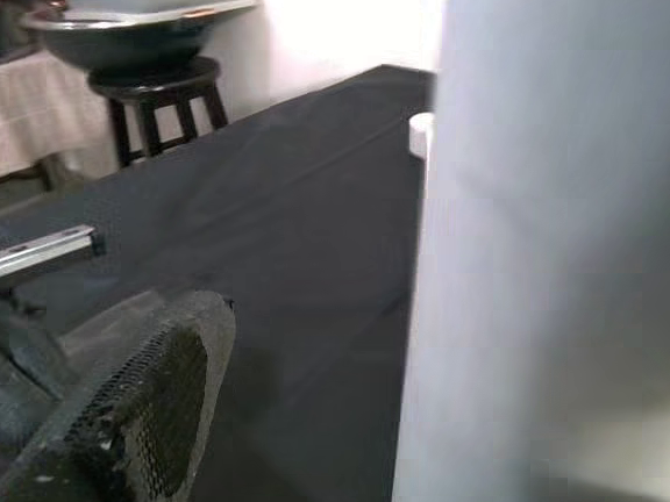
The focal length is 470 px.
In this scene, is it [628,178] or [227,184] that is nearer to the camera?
[628,178]

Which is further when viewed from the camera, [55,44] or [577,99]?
[55,44]

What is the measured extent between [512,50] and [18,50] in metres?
1.19

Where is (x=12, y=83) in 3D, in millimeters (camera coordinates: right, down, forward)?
(-661, -344, 970)

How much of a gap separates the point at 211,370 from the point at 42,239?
0.467 feet

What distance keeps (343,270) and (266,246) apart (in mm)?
72

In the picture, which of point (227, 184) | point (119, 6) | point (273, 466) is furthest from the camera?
point (119, 6)

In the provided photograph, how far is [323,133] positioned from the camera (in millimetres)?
582

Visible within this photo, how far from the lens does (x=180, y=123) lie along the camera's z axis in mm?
947

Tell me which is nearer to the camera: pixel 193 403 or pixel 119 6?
pixel 193 403

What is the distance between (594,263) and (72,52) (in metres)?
1.02

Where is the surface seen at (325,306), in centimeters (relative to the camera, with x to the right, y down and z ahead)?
(-0.7, 4.0, 33.9)

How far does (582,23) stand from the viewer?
0.07 metres

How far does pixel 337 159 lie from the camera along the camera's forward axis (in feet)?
1.72

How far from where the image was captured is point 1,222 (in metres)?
0.43

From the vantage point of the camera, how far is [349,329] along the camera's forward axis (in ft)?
1.05

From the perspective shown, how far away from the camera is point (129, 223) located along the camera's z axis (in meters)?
0.43

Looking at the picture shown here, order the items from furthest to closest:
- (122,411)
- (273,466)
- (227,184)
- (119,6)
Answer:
(119,6) → (227,184) → (273,466) → (122,411)

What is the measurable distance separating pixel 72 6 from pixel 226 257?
2.594 ft

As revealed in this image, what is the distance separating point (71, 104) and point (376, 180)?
35.14 inches

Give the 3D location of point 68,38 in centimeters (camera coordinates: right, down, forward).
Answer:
(-47.8, -38.0, 84.5)

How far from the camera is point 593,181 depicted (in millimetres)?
73

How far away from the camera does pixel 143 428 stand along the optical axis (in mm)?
66
